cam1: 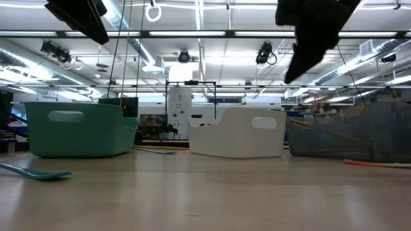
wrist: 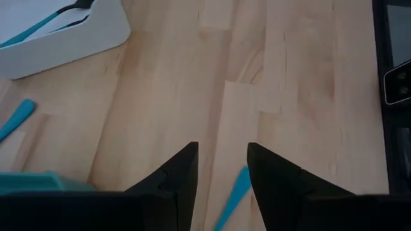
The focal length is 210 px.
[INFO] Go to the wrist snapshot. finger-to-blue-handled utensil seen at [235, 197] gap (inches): 5.5
